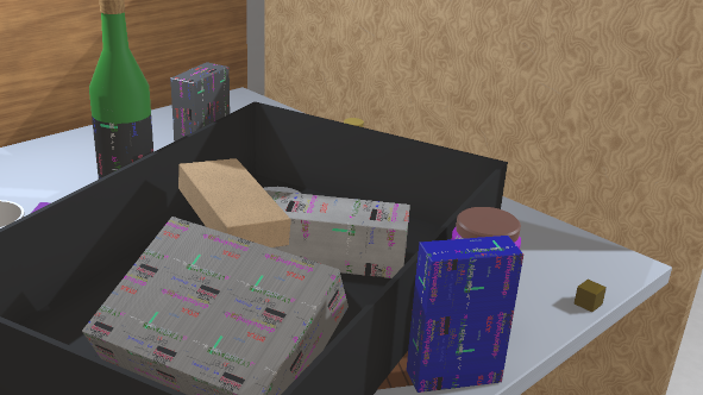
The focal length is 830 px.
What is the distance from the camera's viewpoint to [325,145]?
4.014ft

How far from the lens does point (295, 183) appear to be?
1276mm

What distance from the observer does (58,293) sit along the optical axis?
0.97m

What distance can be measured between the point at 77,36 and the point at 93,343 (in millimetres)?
721

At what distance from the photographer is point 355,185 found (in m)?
1.23

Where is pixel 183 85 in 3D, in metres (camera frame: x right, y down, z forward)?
(-0.232, -0.155, 1.157)

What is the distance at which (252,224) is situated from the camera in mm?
934

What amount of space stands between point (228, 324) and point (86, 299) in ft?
0.85

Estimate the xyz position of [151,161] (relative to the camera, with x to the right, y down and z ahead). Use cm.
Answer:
(-25.5, -4.6, 106.5)

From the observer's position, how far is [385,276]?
1.05m

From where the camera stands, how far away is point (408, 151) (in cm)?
116.1

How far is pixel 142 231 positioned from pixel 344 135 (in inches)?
12.50

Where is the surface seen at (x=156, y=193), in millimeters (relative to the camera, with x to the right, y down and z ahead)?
(-256, -5, 1090)

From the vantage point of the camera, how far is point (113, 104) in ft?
3.47

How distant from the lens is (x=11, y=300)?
2.968ft
